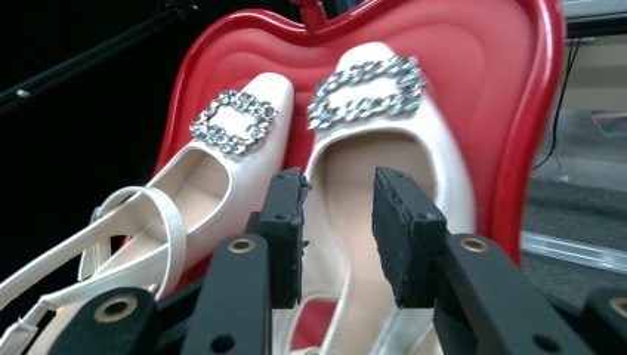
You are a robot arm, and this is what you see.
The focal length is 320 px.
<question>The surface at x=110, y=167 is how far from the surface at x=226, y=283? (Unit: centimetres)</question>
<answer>114.7</answer>
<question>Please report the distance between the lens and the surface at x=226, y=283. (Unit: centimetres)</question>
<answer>6.1</answer>
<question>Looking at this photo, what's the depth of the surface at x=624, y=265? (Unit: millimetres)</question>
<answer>1039</answer>
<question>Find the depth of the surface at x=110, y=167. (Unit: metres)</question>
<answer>1.019</answer>
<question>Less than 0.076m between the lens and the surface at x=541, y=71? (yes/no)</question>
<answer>No.</answer>
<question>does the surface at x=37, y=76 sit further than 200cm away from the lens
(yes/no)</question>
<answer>No.</answer>
